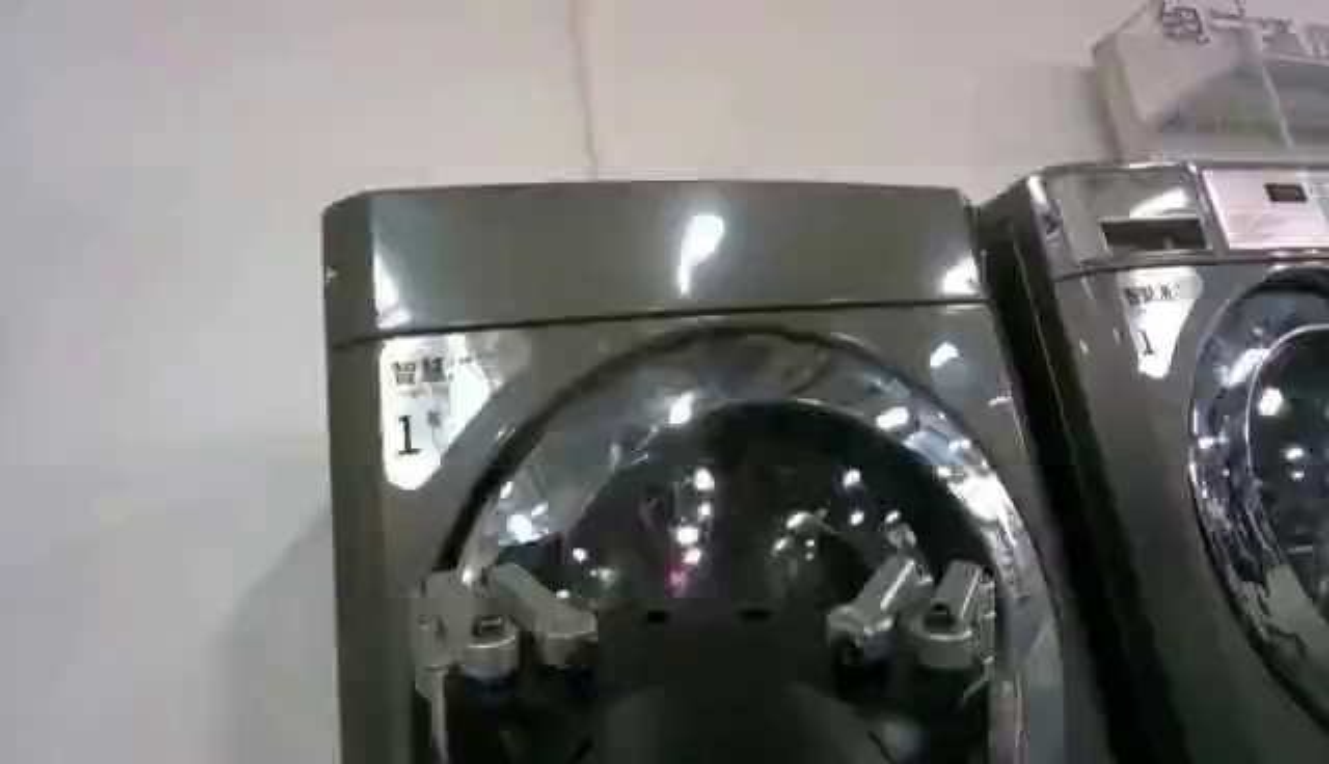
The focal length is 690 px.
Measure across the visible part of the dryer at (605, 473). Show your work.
Actual span ≈ 63.4 cm
Endpoints: (333, 473), (1033, 473)
Span in the image = 1033 − 333 = 700 px
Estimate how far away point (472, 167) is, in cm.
132.4
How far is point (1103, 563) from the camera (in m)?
0.701
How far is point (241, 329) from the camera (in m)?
1.122
